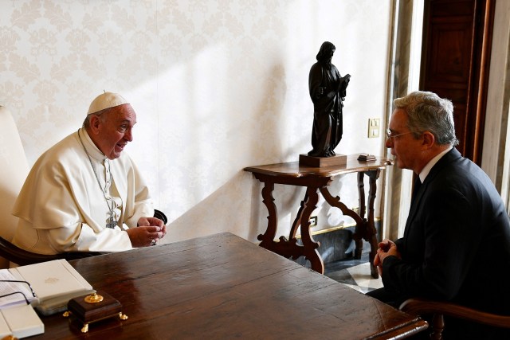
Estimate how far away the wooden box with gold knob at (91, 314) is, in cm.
154.3
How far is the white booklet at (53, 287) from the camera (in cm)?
169.7
